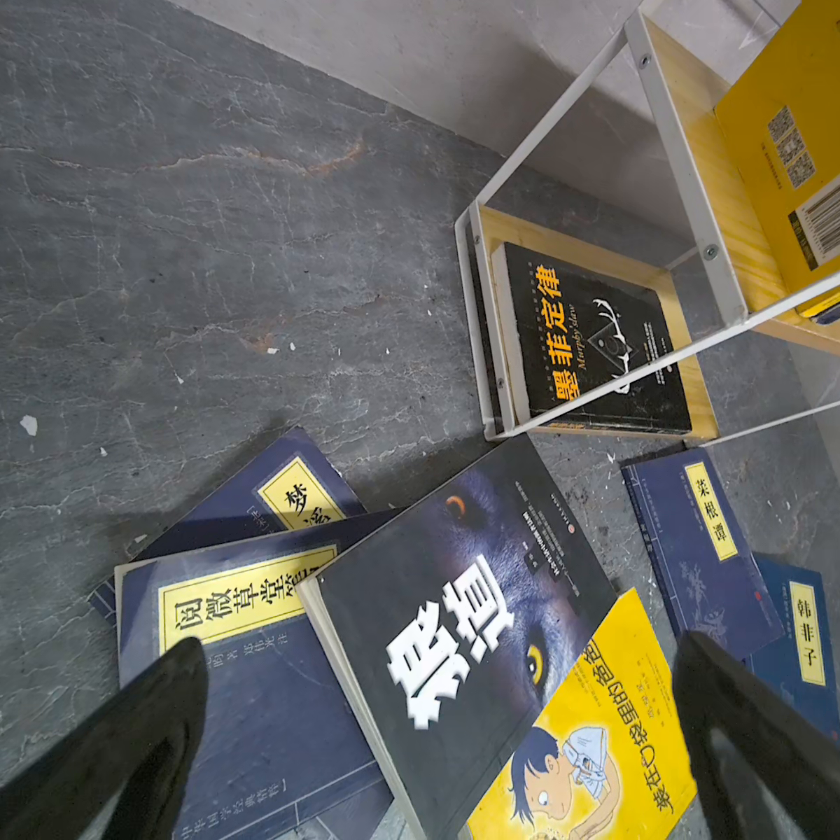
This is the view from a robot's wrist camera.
### Drawing a vertical line through the black book at (455, 614), how many of the yellow cartoon book at (595, 777) and the black book at (455, 614) lie strictly to its left in the picture: none or one?
none

### Using top-left origin pixel coordinates, which of the black book at (455, 614) or the yellow cartoon book at (595, 777) has the minimum vertical coordinate?
the black book

### The arm must reach the yellow cartoon book at (595, 777), starting from the black book at (455, 614); which direction across the image is that, right or left?
right

